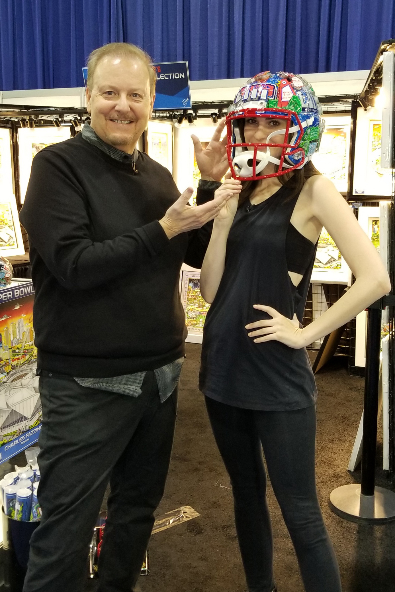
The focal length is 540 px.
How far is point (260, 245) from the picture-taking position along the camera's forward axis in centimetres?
145

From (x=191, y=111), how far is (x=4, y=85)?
3.16 m

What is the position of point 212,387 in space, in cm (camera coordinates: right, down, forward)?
(4, 26, 151)

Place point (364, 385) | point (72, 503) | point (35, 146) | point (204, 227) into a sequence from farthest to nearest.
point (35, 146) > point (364, 385) > point (204, 227) > point (72, 503)

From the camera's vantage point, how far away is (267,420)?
146 centimetres

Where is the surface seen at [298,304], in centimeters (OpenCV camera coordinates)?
(29, 2, 153)

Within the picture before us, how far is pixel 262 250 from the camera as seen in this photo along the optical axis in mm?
1445

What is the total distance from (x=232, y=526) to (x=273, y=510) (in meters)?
0.23

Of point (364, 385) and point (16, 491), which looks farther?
point (364, 385)

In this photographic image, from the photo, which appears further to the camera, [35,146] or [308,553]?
[35,146]

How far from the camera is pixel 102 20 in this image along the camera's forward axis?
601cm

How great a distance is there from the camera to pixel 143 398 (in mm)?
1536

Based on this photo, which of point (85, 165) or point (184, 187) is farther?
point (184, 187)

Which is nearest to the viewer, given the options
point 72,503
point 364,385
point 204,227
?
point 72,503

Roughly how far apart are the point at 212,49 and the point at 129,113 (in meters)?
4.65

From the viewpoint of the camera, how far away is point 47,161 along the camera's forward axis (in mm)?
1378

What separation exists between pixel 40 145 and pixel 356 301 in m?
4.40

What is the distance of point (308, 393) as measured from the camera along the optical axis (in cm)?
147

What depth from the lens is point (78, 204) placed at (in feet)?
4.48

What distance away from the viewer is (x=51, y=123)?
5.08 meters

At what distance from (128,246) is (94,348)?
0.29 meters

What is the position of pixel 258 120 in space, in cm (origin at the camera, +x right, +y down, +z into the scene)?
(17, -49, 149)

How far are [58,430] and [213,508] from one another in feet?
4.35
